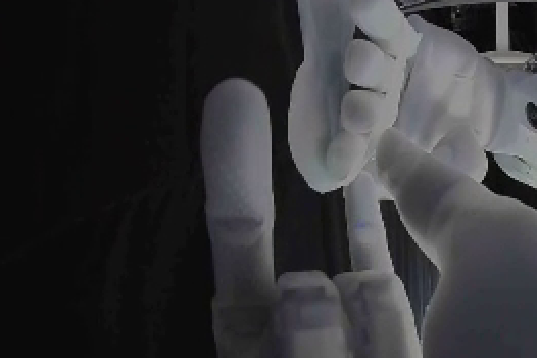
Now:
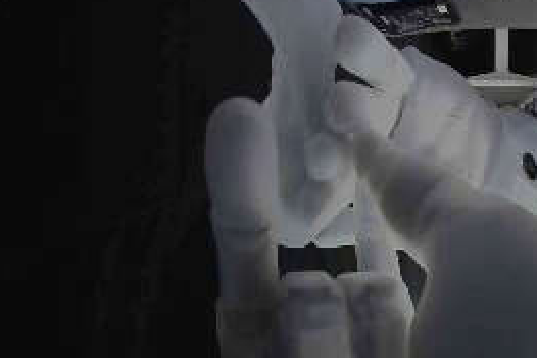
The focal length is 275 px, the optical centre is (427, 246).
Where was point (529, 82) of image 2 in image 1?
[531, 59]
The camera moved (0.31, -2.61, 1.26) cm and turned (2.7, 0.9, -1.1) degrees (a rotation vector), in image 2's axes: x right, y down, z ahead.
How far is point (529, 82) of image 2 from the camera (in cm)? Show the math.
Match in image 1: (531, 59)
Lens distortion: too large to triangulate
Estimated depth ≈ 134.4 cm
